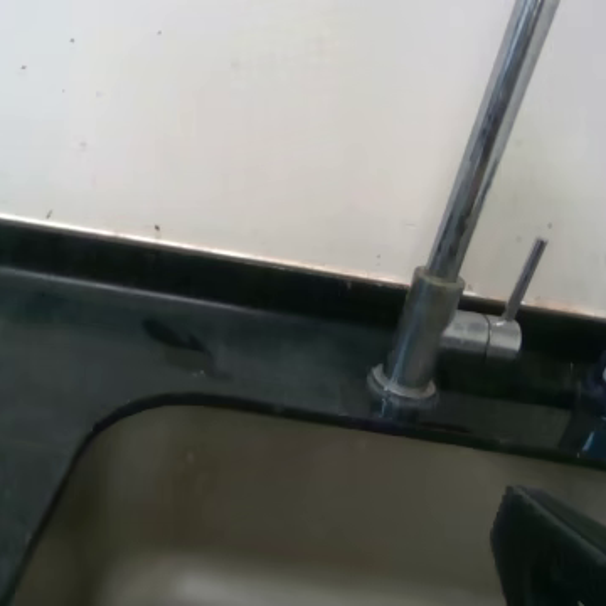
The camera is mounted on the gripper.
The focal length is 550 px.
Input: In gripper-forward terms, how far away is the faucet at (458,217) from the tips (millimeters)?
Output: 291 mm
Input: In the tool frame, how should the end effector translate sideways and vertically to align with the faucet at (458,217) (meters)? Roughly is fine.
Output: Right by 0.15 m, down by 0.05 m
